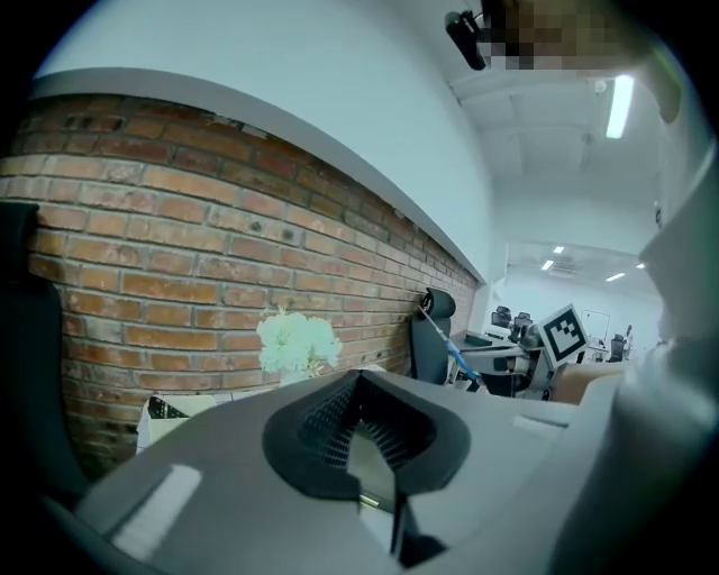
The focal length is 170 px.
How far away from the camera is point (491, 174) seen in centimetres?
184.2

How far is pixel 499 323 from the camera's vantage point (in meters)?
3.561

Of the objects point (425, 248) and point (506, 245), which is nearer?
point (425, 248)

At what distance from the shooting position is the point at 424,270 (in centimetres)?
92.3

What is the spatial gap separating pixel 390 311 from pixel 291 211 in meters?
0.570

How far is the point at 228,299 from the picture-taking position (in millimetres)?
341

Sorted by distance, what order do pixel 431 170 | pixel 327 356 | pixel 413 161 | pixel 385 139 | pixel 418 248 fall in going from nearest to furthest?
pixel 327 356, pixel 385 139, pixel 413 161, pixel 431 170, pixel 418 248

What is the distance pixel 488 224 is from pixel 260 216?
7.148 ft

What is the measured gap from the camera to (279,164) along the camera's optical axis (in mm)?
359

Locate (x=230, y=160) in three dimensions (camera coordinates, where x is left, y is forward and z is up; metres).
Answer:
(0.297, 0.282, 0.295)

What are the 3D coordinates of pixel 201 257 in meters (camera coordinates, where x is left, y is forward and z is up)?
(0.343, 0.289, 0.063)

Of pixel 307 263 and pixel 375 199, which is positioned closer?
pixel 307 263

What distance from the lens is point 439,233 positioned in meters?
0.758

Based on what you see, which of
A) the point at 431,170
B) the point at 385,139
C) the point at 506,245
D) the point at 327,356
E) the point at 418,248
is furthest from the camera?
the point at 506,245

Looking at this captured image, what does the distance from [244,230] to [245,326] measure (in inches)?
9.20

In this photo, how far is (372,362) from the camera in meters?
0.732

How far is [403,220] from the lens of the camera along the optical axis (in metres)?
0.733

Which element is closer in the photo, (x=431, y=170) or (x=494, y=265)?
(x=431, y=170)

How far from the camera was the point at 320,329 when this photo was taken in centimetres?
27.6

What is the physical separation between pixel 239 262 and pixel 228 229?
0.262 ft

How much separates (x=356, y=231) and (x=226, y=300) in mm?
438

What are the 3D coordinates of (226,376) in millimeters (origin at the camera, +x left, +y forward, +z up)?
(346, 345, -237)

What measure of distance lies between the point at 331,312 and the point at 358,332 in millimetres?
163
